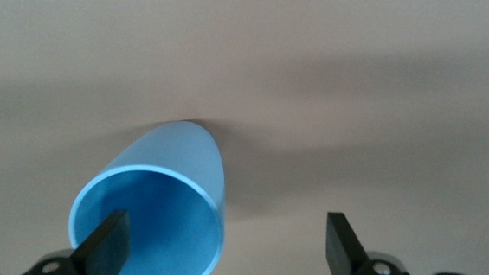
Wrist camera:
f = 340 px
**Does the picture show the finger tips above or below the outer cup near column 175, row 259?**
above

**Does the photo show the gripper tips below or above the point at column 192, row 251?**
above

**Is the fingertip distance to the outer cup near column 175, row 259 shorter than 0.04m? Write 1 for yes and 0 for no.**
0

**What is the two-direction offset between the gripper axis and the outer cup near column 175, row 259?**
left: 0.035m and down: 0.038m

